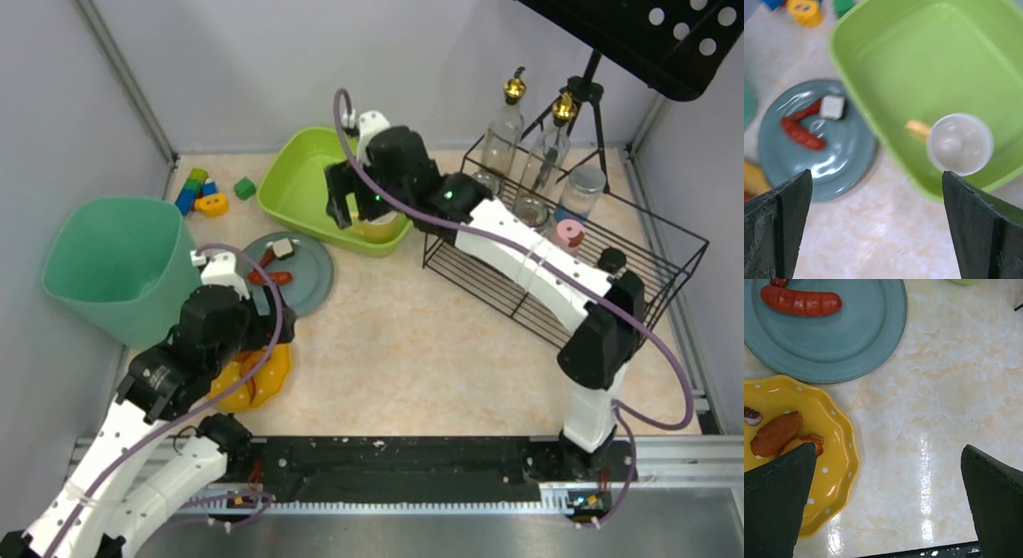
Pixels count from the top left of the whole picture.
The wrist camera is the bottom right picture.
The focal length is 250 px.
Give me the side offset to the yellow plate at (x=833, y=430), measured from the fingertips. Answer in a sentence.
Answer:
That's 67 mm to the left.
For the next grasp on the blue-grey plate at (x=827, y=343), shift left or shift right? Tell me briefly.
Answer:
Left!
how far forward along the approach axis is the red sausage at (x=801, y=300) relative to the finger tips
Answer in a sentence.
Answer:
The red sausage at (x=801, y=300) is 213 mm ahead.
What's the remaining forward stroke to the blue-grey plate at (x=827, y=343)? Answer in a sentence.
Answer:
The blue-grey plate at (x=827, y=343) is 200 mm ahead.
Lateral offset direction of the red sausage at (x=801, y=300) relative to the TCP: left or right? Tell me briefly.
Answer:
From what I can see, left.
